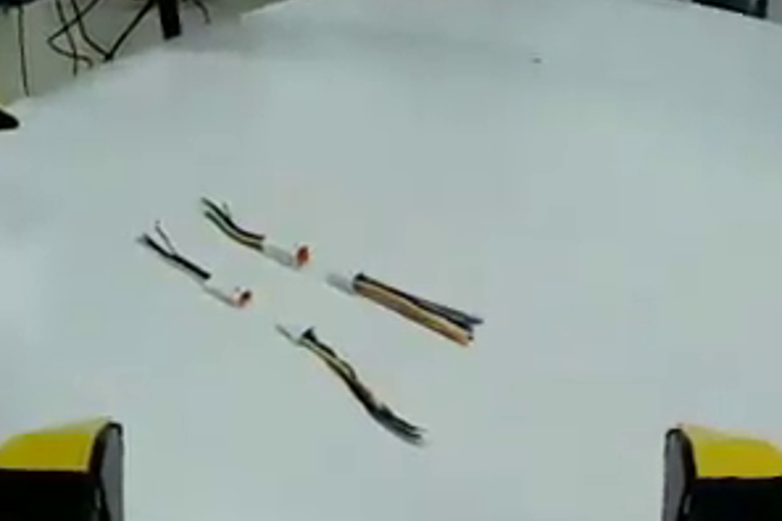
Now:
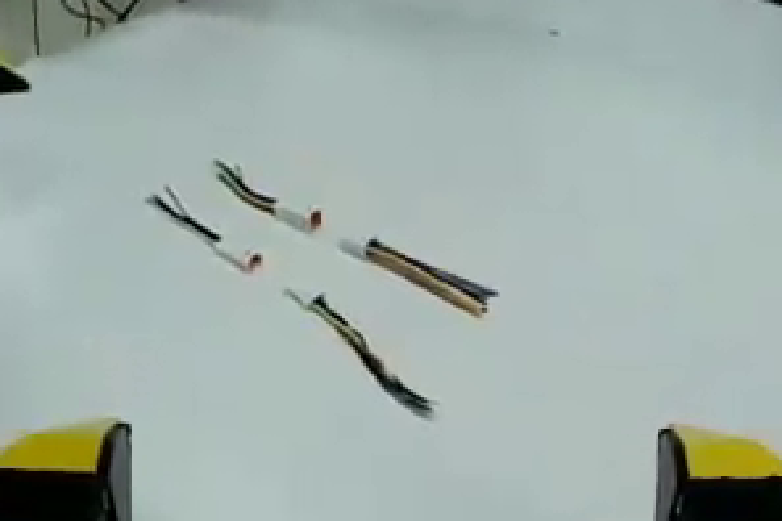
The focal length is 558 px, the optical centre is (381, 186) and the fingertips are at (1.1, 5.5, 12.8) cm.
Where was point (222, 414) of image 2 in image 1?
[216, 445]
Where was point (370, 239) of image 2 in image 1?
[358, 273]
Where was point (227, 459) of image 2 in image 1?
[222, 488]
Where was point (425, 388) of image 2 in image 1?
[414, 416]
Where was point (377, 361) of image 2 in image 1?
[367, 391]
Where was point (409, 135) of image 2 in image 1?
[393, 166]
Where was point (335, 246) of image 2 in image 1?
[323, 280]
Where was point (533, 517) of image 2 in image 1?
out of view
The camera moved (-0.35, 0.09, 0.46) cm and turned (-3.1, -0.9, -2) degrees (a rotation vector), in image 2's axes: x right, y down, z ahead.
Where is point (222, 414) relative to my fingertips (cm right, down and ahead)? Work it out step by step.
Same point in image 1: (216, 445)
Lens distortion: too large to triangulate
Estimated depth ≈ 19.7 cm
Right of the camera ≈ -6.2 cm
Down from the camera ≈ 8.8 cm
From the fingertips = (right, down, depth) - fingertips = (-6.2, 8.8, 19.7) - (1.1, 5.5, 12.8) = (-7.3, 3.3, 6.9) cm
Between the fingers? no
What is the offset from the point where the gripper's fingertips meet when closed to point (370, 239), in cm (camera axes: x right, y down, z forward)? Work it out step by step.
Same point in image 1: (358, 273)
Lens distortion: small
With the camera's turn undone = (358, 273) rotated by (3.1, 0.9, 2) degrees = (364, 242)
Disparity in x = 364 - 370 = -6 px, too small to triangulate
Estimated depth ≈ 28.3 cm
Right of the camera = (x - centre x) · depth / focal length = (370 - 381) · 28.3 / 558 = -0.6 cm
Down from the camera = (y - centre y) · depth / focal length = (239 - 186) · 28.3 / 558 = 2.7 cm
From the fingertips = (right, down, depth) - fingertips = (-0.6, 2.7, 28.3) - (1.1, 5.5, 12.8) = (-1.7, -2.8, 15.5) cm
Between the fingers? no
